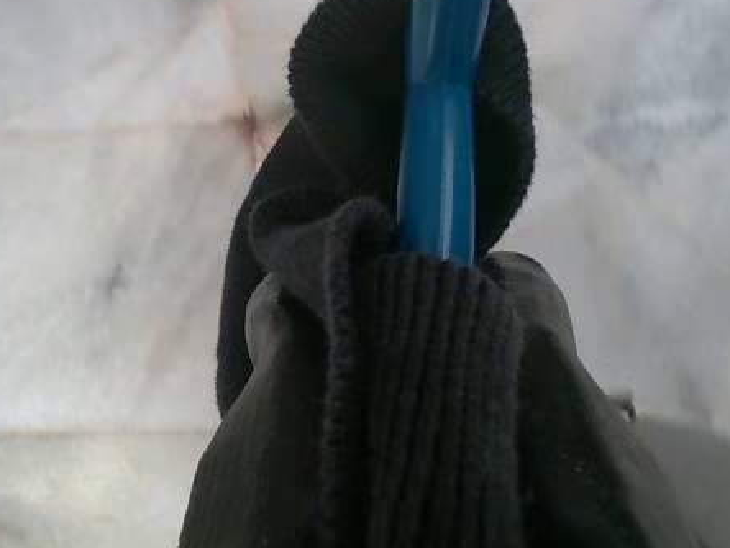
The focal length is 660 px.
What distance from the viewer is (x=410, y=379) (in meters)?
0.061

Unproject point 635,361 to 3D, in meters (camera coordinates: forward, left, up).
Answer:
(0.624, -0.253, -0.082)

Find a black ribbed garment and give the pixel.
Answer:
[414,429]

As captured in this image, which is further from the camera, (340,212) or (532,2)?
(532,2)

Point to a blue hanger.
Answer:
[443, 86]

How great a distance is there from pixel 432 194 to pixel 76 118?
0.703 m

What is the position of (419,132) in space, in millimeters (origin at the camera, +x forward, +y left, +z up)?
(81, -7, 18)

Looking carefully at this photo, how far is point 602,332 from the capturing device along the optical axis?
0.628m

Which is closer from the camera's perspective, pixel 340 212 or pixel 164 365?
pixel 340 212

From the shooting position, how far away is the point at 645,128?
2.108 ft

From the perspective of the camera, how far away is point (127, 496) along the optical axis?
66.4cm

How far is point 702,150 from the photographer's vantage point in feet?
2.097

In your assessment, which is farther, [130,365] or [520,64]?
[130,365]

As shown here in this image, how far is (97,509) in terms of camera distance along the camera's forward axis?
0.666 meters

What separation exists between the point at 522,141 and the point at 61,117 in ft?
2.337

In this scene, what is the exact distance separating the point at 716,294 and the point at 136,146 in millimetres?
592

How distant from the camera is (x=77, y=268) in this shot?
0.680m

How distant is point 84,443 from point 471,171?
690 mm

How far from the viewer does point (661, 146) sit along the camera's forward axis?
0.641m
